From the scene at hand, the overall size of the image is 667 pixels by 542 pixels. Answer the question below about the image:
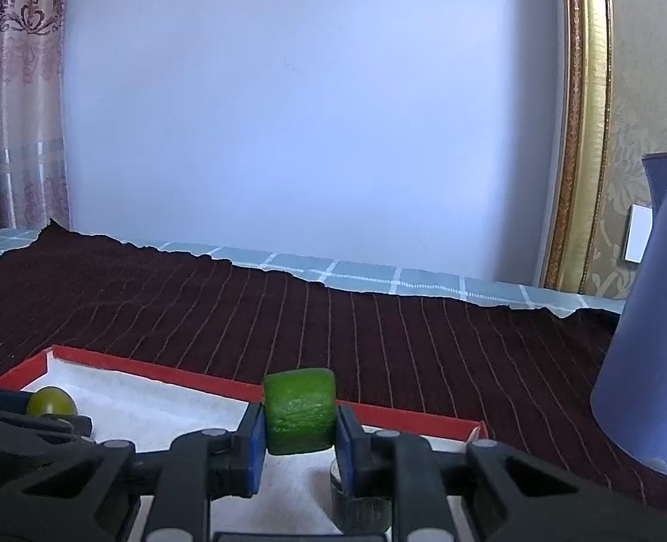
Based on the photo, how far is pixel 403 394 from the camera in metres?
0.325

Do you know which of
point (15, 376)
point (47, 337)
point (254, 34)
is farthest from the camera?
point (254, 34)

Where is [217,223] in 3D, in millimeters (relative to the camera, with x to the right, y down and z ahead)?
(-255, -106, 955)

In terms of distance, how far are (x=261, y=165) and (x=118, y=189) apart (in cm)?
41.8

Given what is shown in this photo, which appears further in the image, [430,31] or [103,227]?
[103,227]

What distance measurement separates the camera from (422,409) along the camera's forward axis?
308mm

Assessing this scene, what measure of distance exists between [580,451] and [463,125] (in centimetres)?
61.1

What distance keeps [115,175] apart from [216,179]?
0.313m

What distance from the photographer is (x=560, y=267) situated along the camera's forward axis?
2.083 feet

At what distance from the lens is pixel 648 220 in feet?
1.853

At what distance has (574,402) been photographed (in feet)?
1.054

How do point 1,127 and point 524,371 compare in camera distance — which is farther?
point 1,127

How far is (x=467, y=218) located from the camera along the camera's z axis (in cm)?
78.1

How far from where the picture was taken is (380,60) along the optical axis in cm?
74.7

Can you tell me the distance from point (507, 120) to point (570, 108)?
0.488 feet

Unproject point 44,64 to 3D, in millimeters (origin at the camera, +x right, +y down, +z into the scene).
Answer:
(-790, -602, 956)

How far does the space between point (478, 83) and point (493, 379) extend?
56.0 centimetres

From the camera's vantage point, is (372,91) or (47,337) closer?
(47,337)

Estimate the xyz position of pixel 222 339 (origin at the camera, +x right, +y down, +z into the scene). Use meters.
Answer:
(-0.100, 0.061, 0.387)

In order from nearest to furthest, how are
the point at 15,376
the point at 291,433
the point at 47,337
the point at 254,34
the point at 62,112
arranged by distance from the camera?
the point at 291,433
the point at 15,376
the point at 47,337
the point at 254,34
the point at 62,112

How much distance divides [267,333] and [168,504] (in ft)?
1.131

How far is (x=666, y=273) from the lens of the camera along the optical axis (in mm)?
247

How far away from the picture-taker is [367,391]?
329 mm
